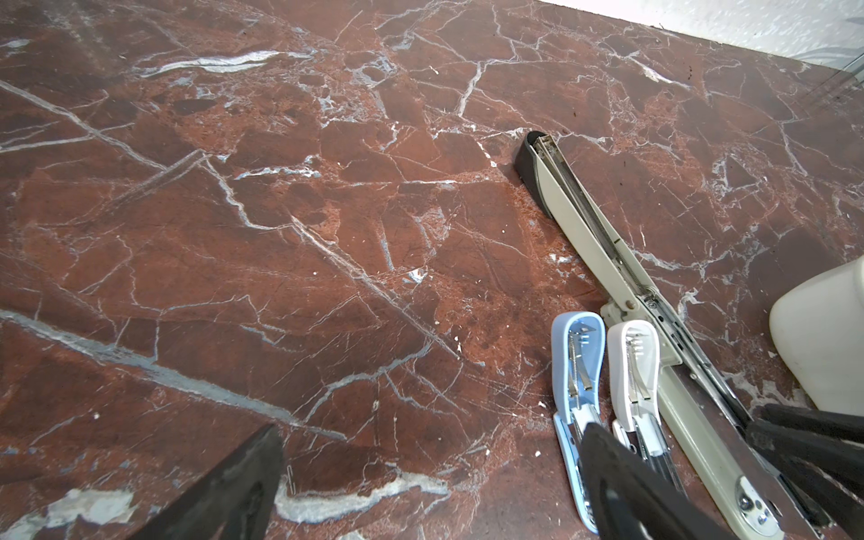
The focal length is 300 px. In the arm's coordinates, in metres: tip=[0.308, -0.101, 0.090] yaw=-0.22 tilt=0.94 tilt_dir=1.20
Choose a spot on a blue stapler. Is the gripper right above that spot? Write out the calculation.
Blue stapler: at (577, 327)
Going straight down, the gripper lands at: (398, 438)
Error right in the image ≈ 0.094 m
Error up in the image ≈ 0.052 m
Image right, in the arm's axes = (cos(yaw), sin(yaw)) = (cos(-0.22), sin(-0.22)) = (0.976, -0.218)
Image up, in the arm's axes = (-sin(yaw), cos(yaw)) = (0.218, 0.976)
Move = error right * image right + error up * image up = 0.094 * (0.976, -0.218) + 0.052 * (0.218, 0.976) = (0.103, 0.030) m
Goal = tip + move = (0.308, -0.101) + (0.103, 0.030) = (0.411, -0.071) m
Length of the move = sqrt(0.103^2 + 0.030^2) = 0.107 m
Lined up (within 0.02 m)? 0.107 >= 0.02, so no
